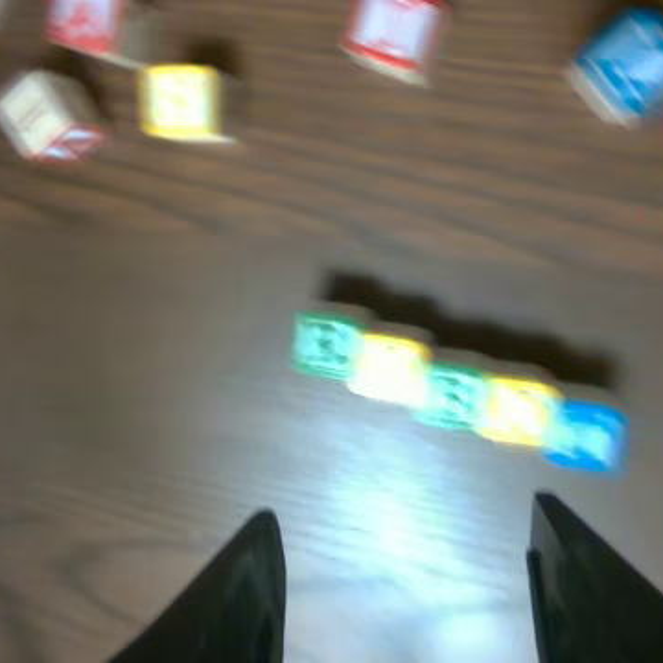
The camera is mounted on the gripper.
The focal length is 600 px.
Prompt: In terms of the image's left and right, which way does the block at (638, 65) go to reach the yellow-faced cube at (179, 85)?
Response: Left

Prompt: I need the gripper to get away from the yellow-faced cube at (179, 85). In the image, should it go down or up?
Response: Down

Prompt: Will moving the gripper forward by 30 centimeters undershoot the yellow-faced cube at (179, 85) at the fingertips?
Response: No

